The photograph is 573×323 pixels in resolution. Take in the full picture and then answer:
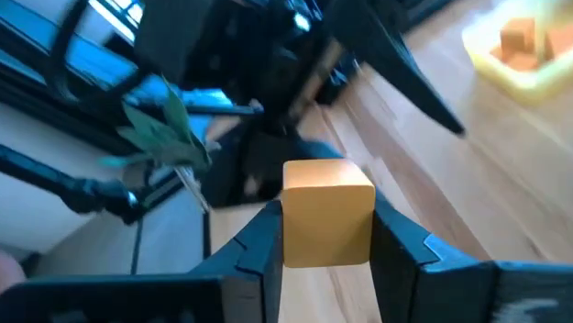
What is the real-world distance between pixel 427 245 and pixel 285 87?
0.125 metres

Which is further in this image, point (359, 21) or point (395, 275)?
point (359, 21)

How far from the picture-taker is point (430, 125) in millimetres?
447

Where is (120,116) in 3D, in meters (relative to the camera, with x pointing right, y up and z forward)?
(-0.307, 0.082, 0.556)

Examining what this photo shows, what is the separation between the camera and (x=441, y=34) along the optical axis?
20.85 inches

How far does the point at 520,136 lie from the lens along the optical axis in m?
0.366

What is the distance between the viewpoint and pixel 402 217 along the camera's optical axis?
3.40 inches

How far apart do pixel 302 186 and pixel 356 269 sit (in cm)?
34.5

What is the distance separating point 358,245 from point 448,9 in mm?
619

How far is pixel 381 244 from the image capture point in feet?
0.272

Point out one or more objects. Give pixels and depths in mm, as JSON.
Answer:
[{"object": "orange block", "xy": [328, 214], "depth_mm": 95}]

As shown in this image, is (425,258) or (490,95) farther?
(490,95)

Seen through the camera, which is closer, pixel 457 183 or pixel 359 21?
pixel 359 21

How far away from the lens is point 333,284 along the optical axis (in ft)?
1.330

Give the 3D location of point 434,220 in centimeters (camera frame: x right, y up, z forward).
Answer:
(18.8, -7.5, 37.3)

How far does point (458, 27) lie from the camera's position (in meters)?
0.514

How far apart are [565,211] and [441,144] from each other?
0.517 feet

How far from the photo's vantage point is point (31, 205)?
2712 millimetres
